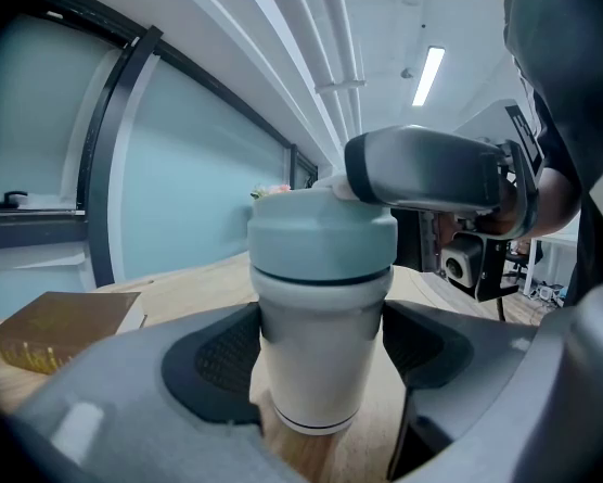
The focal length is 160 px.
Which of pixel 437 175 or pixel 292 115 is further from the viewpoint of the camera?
pixel 292 115

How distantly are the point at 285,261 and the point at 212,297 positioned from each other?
1.165 ft

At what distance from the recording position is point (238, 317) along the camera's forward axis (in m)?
0.074

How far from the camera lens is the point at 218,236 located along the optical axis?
1.054 meters

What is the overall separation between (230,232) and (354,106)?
1612mm

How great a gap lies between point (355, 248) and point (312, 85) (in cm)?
163.6

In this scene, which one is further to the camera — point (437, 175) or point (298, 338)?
point (298, 338)

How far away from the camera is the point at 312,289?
66 millimetres

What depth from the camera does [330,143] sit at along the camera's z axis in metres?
2.093

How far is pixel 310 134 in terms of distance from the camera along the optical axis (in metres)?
1.516

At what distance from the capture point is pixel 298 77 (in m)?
0.929

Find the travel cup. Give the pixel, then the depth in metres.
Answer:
[317, 308], 0.066 metres

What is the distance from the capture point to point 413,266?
146 millimetres

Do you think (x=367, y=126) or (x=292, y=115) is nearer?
(x=292, y=115)

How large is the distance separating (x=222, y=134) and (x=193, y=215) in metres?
0.597

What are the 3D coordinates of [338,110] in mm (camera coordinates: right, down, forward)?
(349, -1314, 1315)

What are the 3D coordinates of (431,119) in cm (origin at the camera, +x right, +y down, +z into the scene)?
(282.0, -266.6, 237.6)

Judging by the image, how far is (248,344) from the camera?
3.11 inches
